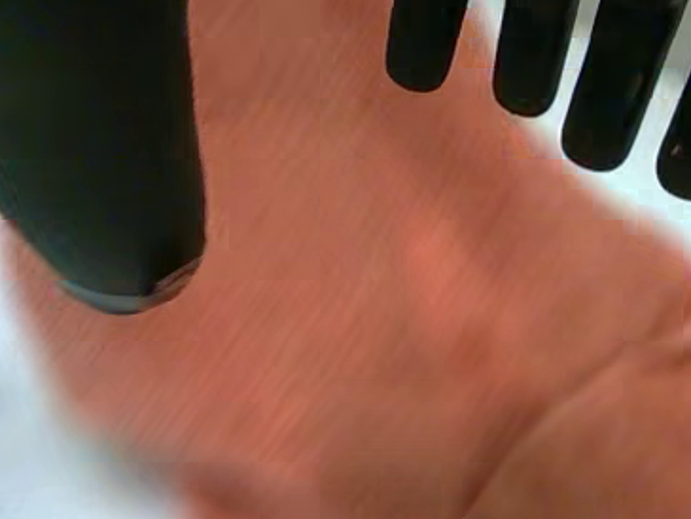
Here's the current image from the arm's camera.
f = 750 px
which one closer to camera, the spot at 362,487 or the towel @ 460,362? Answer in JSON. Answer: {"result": "spot at 362,487"}
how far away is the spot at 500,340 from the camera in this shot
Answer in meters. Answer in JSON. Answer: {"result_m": 0.335}
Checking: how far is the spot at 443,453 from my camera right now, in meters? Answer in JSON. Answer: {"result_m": 0.282}
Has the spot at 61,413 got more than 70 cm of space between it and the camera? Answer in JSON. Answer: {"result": false}
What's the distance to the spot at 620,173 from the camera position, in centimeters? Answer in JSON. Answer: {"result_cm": 50.9}
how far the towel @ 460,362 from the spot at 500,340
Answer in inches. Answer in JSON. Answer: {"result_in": 1.1}
